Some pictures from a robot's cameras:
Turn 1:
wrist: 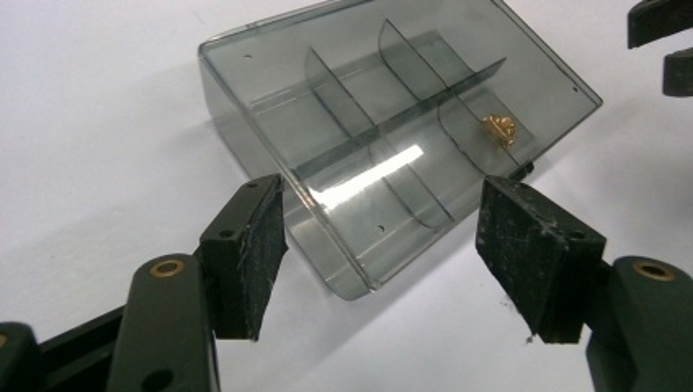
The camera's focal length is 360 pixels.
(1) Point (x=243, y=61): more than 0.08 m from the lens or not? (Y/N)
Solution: Y.
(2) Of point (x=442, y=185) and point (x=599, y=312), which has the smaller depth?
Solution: Point (x=599, y=312).
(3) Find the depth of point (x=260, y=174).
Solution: 0.156 m.
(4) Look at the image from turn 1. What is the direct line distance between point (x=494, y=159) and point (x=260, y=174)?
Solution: 0.144 m.
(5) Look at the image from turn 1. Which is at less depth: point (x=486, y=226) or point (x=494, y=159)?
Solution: Point (x=486, y=226).
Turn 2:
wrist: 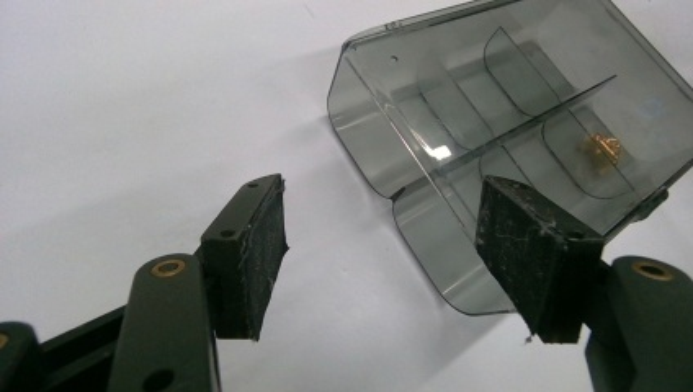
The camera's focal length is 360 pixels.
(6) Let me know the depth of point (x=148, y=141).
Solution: 0.150 m.
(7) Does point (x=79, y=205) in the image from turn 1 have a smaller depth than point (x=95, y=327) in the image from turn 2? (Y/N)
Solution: N.
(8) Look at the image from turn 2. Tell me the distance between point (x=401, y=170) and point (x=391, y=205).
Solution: 0.030 m.
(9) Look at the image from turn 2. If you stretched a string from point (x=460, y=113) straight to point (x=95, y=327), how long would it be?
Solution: 0.192 m.
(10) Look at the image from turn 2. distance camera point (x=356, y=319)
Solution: 0.142 m.
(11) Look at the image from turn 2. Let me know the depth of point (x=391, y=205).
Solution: 0.167 m.
